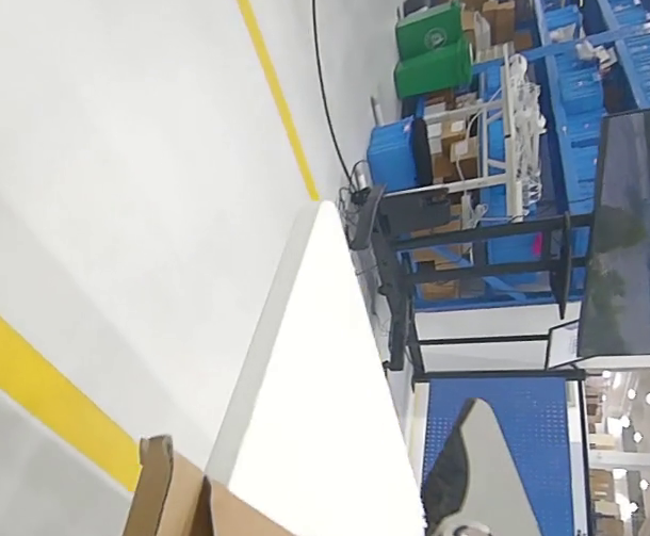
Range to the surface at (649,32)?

It's 4.227 meters away.

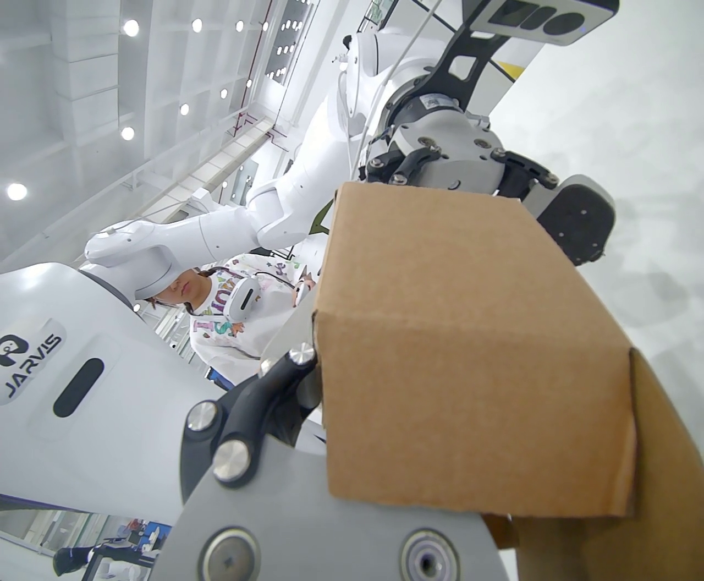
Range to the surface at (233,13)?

It's 4.572 meters away.

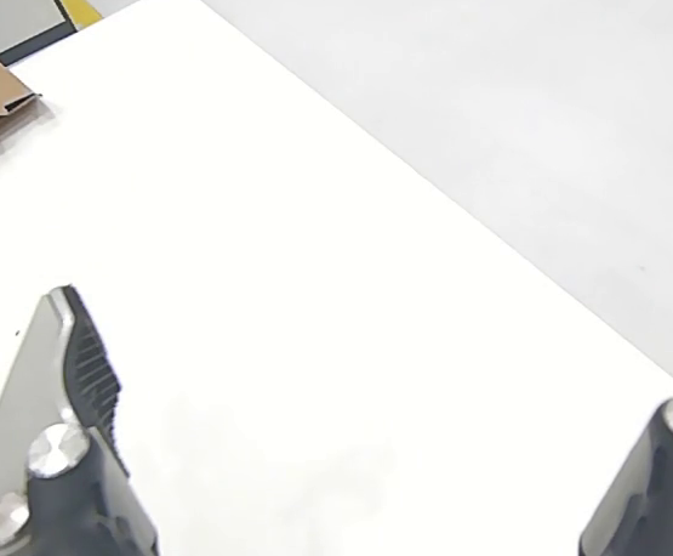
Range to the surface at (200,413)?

It's 0.398 meters away.

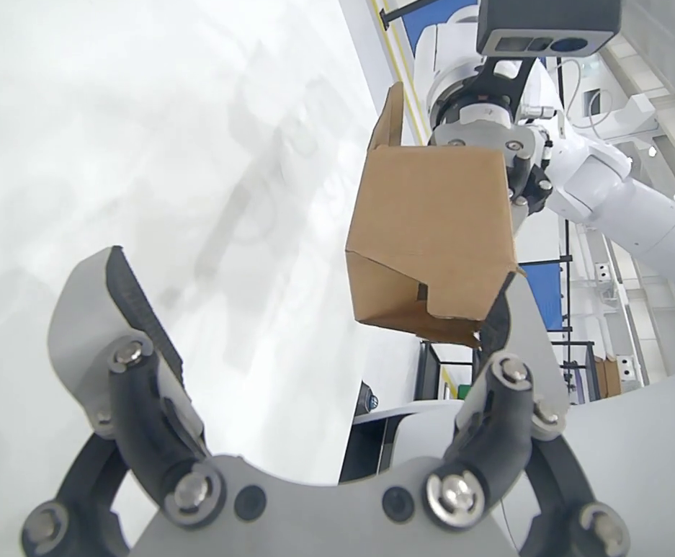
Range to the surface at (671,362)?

It's 4.095 meters away.

